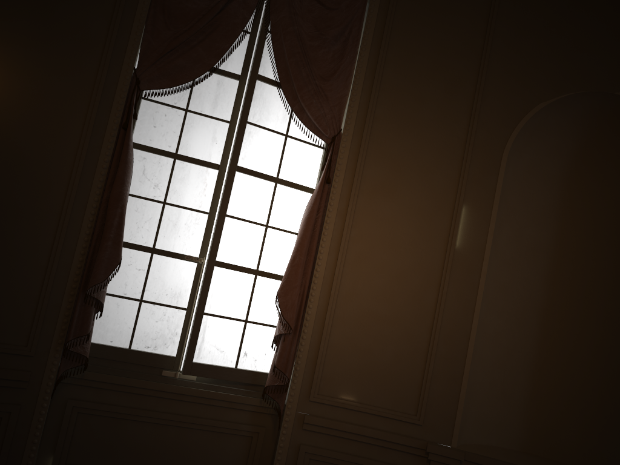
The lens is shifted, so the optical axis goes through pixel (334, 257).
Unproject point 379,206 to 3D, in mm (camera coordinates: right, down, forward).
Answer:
(283, -321, 3412)

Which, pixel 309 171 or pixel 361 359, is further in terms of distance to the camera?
pixel 309 171

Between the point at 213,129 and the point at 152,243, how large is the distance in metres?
0.84

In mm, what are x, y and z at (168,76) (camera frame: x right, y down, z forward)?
(-999, -1087, 3229)

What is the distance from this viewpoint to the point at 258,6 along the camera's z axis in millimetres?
3442

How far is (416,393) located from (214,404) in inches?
50.0

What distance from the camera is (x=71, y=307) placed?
299 cm

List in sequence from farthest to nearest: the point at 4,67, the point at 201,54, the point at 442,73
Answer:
the point at 442,73 > the point at 201,54 > the point at 4,67

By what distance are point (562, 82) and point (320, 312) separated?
6.78 feet

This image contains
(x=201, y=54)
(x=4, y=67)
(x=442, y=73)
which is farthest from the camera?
(x=442, y=73)

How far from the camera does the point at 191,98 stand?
11.4 feet

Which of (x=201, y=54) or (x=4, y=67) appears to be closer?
(x=4, y=67)

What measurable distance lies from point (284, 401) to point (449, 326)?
111cm

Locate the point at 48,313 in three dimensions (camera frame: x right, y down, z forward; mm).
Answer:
(-1572, 307, 2945)

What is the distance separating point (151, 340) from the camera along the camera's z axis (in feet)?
11.0

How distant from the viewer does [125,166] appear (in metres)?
3.02

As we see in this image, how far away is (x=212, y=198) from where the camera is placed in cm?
347

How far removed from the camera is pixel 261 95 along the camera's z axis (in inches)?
138

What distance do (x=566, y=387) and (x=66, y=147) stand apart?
10.9 feet

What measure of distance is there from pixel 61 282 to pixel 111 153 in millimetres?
780

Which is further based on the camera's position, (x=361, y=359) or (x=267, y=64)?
(x=267, y=64)

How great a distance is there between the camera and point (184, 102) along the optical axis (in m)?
3.47

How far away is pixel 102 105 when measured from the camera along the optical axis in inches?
121
